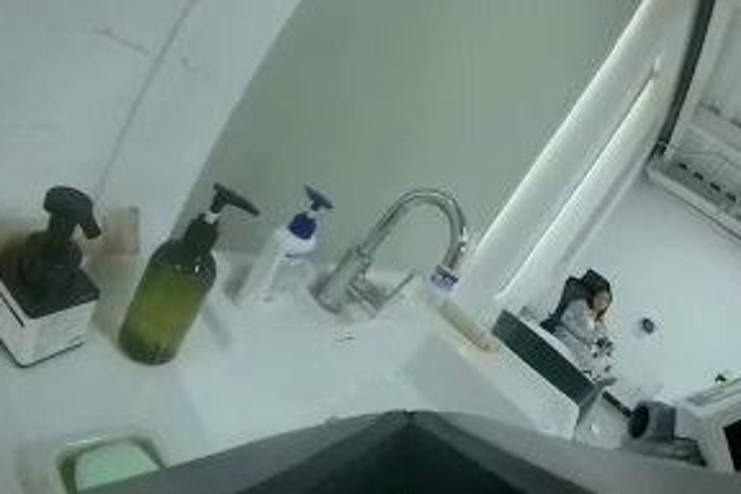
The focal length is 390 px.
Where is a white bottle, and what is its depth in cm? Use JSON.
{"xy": [276, 266], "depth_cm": 44.1}
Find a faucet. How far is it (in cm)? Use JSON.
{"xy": [346, 281], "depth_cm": 58.8}
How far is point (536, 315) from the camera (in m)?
3.586
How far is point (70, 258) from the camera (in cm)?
23.2
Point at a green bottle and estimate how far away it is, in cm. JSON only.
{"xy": [178, 276], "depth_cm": 29.0}
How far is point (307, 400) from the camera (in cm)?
56.1
